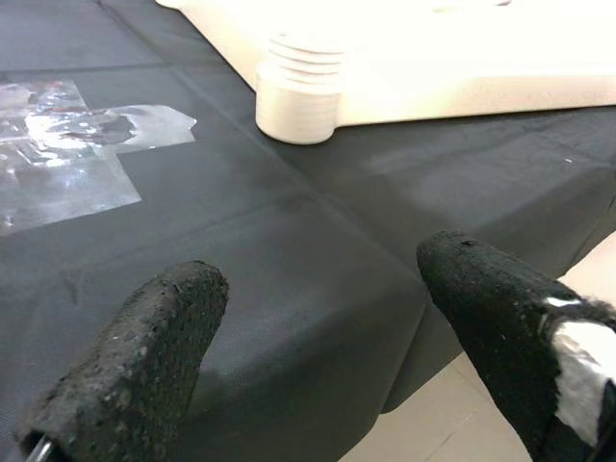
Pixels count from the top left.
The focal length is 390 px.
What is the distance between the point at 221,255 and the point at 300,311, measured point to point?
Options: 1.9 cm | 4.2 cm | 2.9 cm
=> 4.2 cm
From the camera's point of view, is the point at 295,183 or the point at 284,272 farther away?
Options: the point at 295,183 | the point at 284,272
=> the point at 295,183
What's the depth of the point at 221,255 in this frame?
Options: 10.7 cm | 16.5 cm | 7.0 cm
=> 16.5 cm
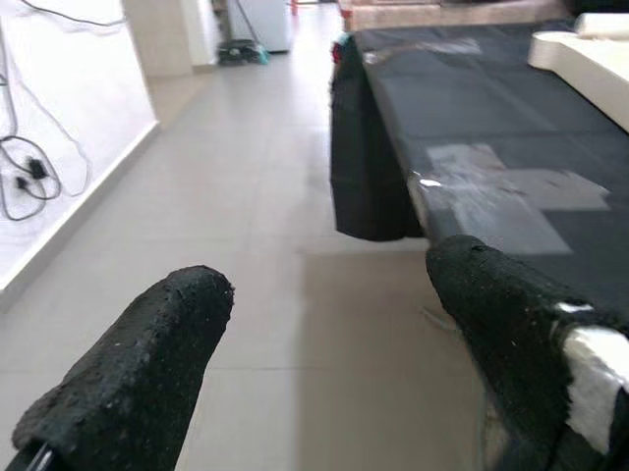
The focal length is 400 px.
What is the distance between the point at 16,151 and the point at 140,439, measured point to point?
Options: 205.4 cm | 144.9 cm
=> 144.9 cm
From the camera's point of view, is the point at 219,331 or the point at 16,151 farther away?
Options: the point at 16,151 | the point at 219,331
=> the point at 16,151
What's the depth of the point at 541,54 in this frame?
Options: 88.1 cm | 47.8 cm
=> 47.8 cm
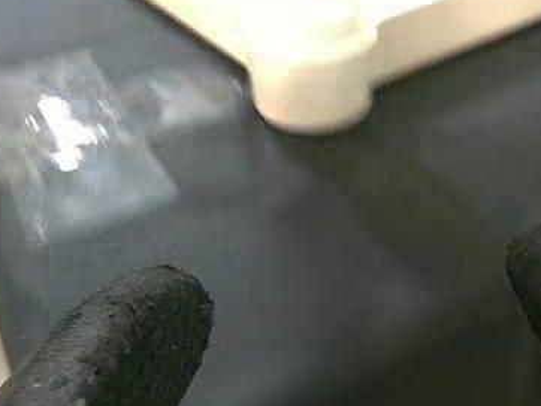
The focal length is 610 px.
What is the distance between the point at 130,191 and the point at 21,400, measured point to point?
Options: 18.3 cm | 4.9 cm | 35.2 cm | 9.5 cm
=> 18.3 cm
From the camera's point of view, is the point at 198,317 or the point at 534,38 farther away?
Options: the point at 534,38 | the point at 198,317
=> the point at 534,38
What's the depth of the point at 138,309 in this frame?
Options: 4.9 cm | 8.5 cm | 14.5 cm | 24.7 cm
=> 8.5 cm
